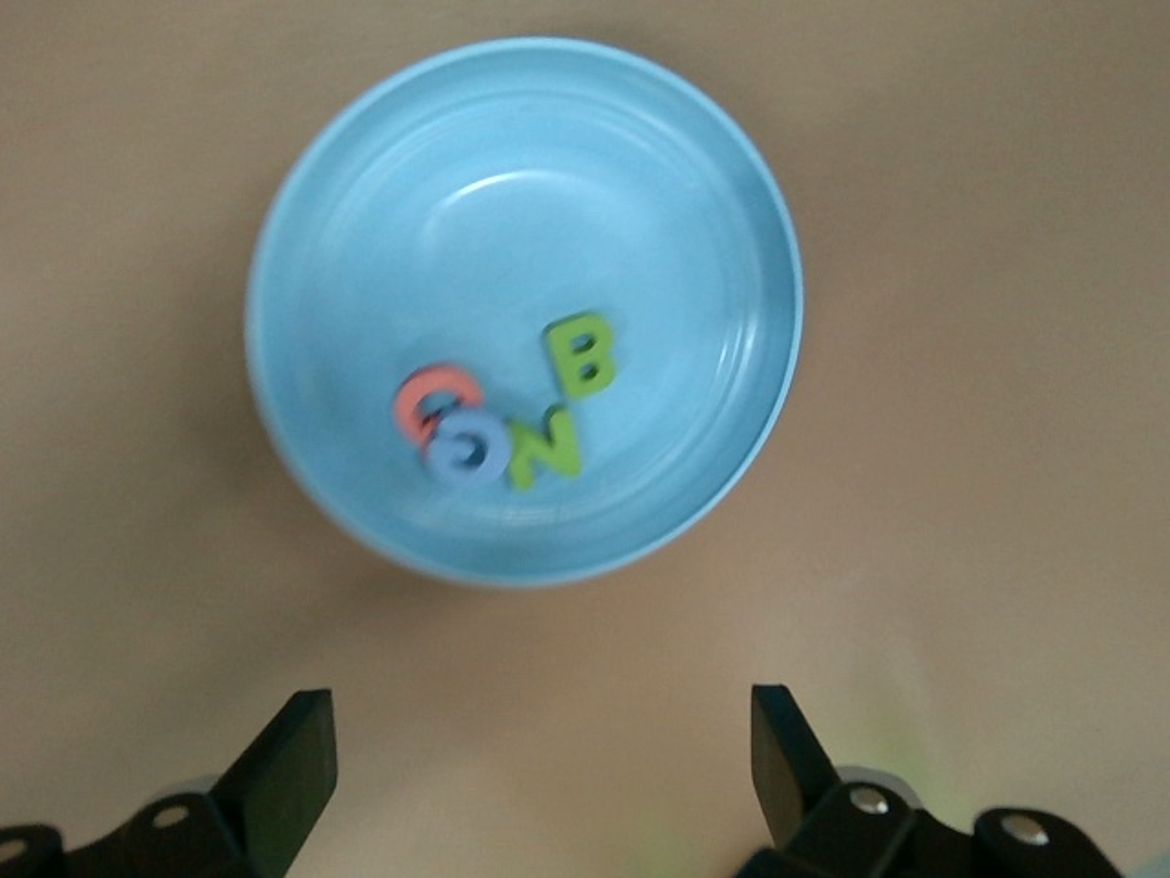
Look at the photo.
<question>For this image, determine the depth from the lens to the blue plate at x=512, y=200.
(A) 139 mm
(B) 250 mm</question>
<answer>B</answer>
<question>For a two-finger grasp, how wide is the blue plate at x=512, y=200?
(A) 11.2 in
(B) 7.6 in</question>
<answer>B</answer>
